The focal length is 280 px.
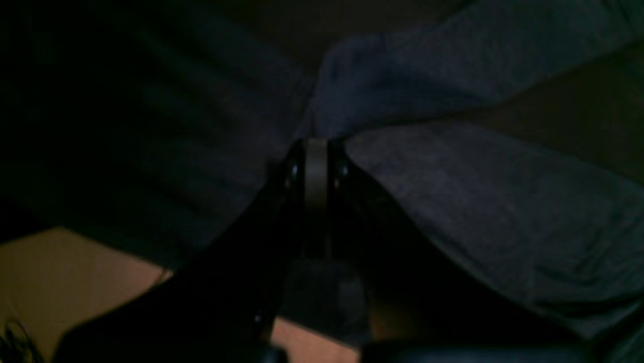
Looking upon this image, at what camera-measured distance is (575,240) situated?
19.9cm

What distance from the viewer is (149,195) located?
0.700 ft

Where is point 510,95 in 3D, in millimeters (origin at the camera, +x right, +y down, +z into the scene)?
(124, -57, 180)

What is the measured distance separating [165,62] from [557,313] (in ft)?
1.139

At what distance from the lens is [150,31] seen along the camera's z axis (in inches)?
7.35

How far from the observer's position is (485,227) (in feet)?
0.660

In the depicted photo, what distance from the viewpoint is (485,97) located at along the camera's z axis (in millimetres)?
182

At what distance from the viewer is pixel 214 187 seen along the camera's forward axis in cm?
20.8

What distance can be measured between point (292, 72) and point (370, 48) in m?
0.053

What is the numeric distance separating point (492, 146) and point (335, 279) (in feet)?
0.488

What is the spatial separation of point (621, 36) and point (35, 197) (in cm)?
43.8

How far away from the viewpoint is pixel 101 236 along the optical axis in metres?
0.224

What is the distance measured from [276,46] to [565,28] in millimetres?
183

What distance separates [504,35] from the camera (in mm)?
173

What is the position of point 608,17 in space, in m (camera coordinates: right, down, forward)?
(0.177, -0.102, 0.167)

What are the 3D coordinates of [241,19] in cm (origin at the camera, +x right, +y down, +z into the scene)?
(-5.4, -10.7, 18.1)

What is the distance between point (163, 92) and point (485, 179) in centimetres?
23.6

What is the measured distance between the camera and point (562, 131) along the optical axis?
0.601ft
